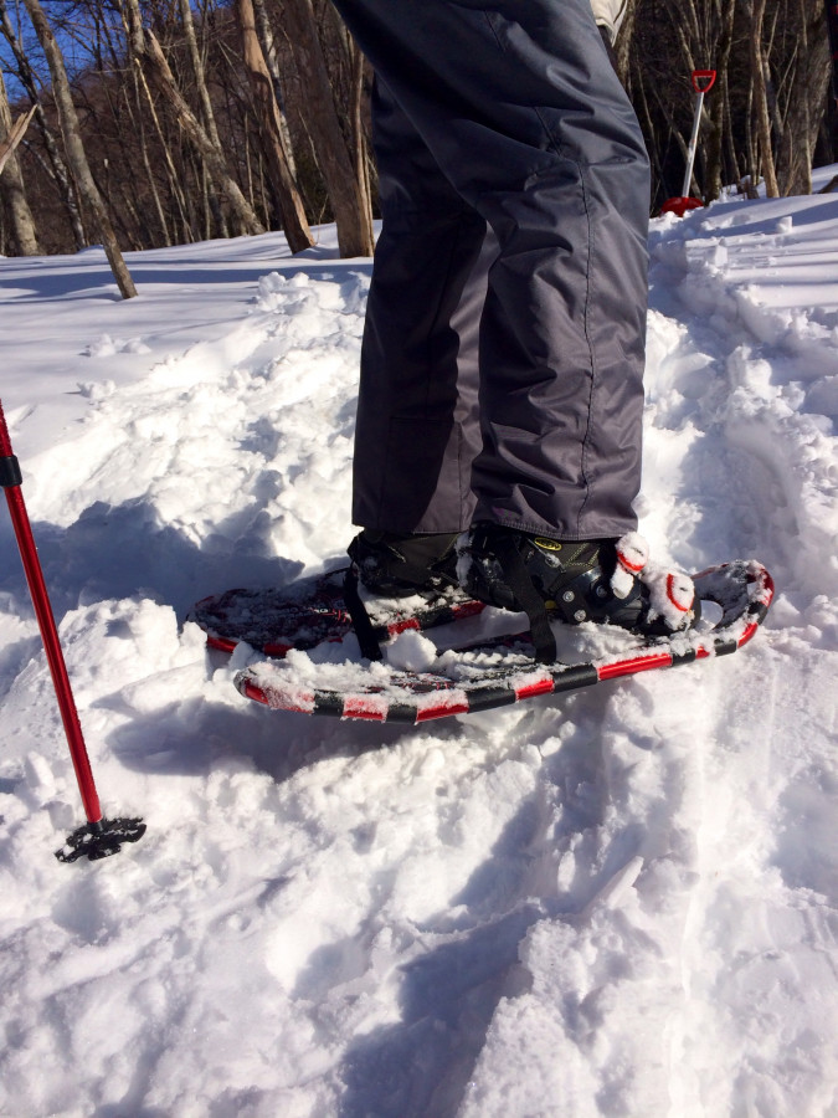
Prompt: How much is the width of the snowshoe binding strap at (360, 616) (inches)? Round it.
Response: I'd estimate 1 in.

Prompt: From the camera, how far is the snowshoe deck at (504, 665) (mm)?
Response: Roughly 1293 mm from the viewpoint.

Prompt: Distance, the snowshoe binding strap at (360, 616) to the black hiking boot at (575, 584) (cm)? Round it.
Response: approx 30 cm

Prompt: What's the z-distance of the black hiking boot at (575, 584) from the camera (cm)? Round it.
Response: It's about 126 cm away.

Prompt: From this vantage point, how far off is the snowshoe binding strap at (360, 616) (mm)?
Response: 1418 mm from the camera.

